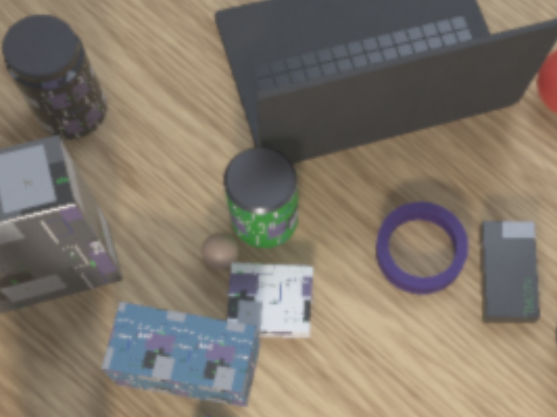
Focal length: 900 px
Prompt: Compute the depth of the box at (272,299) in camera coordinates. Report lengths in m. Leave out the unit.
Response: 0.962

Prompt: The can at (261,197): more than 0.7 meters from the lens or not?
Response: yes

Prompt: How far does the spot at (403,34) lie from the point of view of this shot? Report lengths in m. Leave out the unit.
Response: 1.097

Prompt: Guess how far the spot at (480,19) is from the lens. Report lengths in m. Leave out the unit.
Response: 1.104

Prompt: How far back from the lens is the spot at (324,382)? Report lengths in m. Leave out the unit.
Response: 0.951

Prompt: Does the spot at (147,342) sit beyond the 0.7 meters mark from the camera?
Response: yes

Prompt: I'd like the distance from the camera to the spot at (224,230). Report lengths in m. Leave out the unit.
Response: 1.021

